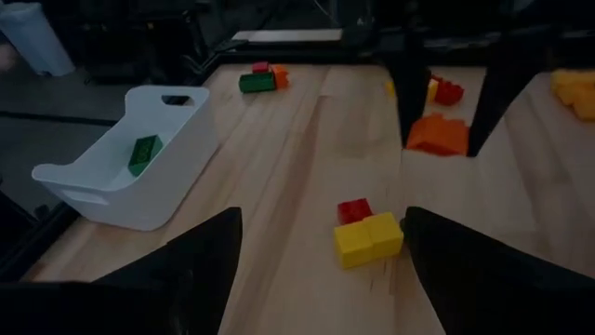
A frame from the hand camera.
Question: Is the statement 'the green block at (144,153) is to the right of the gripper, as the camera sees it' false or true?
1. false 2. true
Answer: 1. false

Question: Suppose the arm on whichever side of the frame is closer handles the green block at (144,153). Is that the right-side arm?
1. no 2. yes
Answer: 1. no

